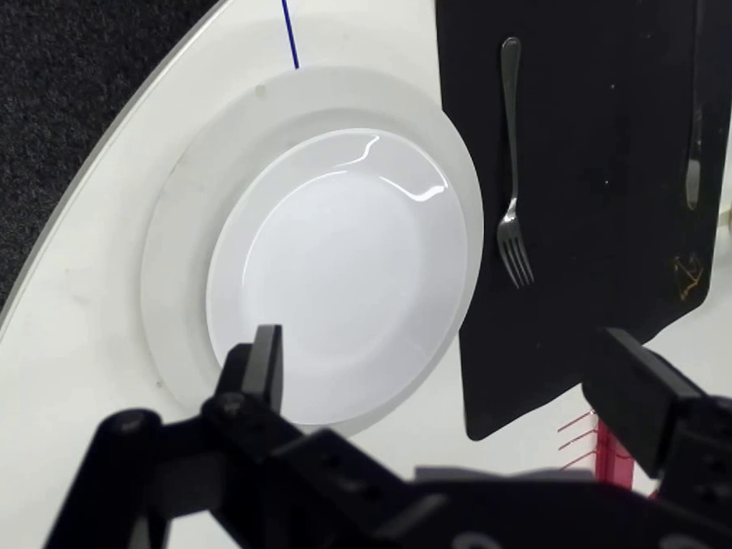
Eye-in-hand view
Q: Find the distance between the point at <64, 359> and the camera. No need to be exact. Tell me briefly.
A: Close to 282mm.
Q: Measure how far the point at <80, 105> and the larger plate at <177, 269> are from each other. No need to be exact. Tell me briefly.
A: Estimated: 742mm.
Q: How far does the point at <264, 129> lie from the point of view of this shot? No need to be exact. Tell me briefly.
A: Roughly 294mm.
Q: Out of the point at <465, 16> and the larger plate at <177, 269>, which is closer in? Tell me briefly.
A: The larger plate at <177, 269>, I think.
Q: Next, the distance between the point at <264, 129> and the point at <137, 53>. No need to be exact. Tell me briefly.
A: Just about 750mm.
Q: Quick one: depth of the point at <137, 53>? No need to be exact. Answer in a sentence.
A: The camera is 902mm from the point at <137, 53>.
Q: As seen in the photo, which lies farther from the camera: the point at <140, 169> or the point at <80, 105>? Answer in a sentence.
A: The point at <80, 105>, it's more distant.
